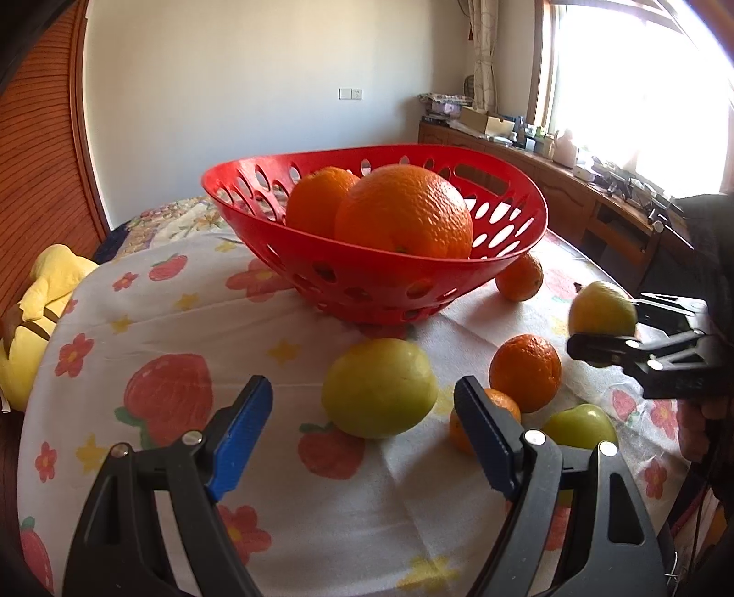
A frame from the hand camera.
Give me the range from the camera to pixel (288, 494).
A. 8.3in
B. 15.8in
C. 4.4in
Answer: C
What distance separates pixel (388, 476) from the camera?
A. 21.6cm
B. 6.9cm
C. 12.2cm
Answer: C
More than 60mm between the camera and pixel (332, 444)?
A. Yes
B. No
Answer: A
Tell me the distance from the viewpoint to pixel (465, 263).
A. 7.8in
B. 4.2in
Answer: B
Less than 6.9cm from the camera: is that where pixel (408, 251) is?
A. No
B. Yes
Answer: A
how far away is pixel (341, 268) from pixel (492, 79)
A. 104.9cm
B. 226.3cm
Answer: B
